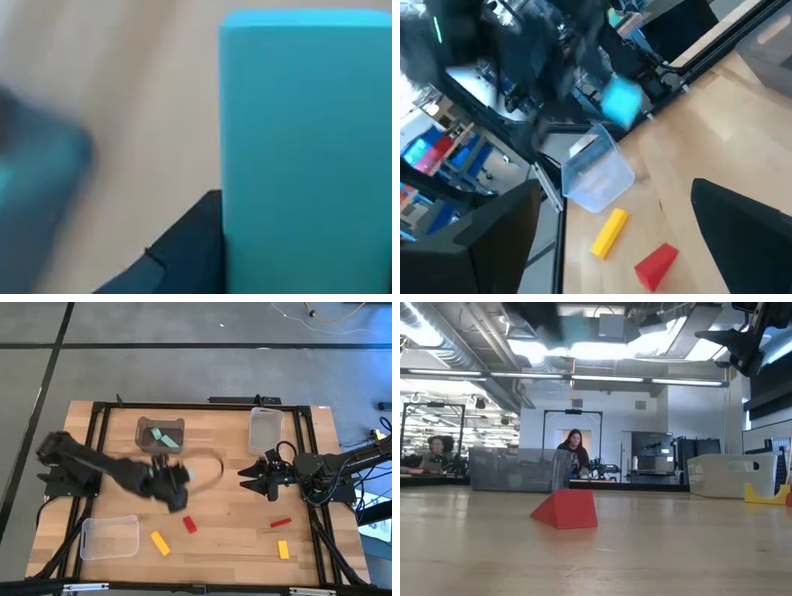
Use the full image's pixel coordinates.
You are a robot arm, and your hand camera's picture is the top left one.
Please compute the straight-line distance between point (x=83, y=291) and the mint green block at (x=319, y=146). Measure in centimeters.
distance from point (x=83, y=291) to the mint green block at (x=319, y=146) is roughly 30.6 cm
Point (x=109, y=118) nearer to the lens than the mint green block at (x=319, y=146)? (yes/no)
No
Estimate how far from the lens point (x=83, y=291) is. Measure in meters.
The estimated depth of point (x=83, y=291) from the camera is 0.350 m.
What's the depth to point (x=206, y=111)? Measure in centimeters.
Point (x=206, y=111) sits 34.5 cm from the camera.
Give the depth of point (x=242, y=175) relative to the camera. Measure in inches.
The camera sees point (x=242, y=175) at a depth of 3.2 in.
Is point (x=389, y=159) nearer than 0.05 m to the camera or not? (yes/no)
No
